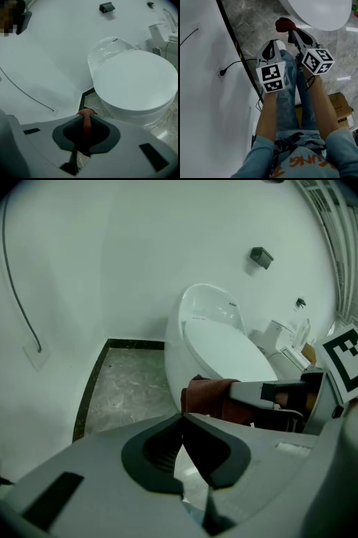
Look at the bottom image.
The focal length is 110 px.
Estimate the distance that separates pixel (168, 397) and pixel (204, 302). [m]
0.578 meters
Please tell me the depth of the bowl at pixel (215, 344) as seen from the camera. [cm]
32.6 centimeters
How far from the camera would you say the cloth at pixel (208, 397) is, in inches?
6.0 inches
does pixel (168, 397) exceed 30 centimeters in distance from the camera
Yes
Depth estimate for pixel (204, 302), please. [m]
0.494 meters
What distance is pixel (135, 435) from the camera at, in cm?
6.3 centimeters
